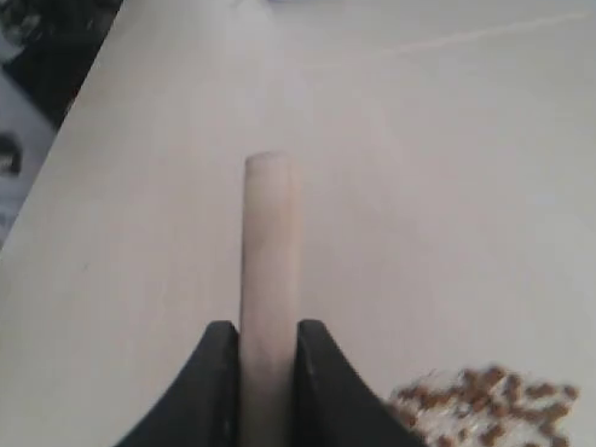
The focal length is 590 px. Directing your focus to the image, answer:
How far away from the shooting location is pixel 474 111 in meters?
0.626

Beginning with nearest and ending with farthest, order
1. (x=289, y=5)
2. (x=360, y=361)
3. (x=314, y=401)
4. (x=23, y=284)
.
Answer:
(x=314, y=401), (x=360, y=361), (x=23, y=284), (x=289, y=5)

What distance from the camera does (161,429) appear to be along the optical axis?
0.078 m

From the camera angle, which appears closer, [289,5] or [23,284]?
[23,284]

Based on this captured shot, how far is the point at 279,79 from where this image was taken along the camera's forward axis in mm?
768

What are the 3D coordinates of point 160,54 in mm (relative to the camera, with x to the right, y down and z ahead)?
(-216, -265, 916)

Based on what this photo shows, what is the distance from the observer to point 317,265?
1.525ft

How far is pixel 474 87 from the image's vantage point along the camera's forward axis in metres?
0.671

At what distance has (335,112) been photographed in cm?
67.0

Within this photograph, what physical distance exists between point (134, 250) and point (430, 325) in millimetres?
257

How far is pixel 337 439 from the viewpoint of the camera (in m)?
0.078

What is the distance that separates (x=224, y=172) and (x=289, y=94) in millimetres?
179

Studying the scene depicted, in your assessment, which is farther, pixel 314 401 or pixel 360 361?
pixel 360 361

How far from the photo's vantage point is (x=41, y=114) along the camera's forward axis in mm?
1335

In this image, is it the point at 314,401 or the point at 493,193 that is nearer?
the point at 314,401

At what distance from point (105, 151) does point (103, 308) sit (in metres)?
0.269

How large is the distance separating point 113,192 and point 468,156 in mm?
348

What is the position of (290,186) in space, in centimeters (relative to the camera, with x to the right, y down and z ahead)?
(-0.1, -0.6, 10.0)

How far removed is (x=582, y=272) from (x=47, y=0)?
98.1cm

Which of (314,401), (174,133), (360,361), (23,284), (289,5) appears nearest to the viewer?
(314,401)

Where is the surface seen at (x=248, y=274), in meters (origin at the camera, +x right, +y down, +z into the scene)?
(-0.008, 0.009, 0.101)

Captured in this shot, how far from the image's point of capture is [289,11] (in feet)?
3.265

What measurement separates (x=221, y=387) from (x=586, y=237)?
42.3 centimetres
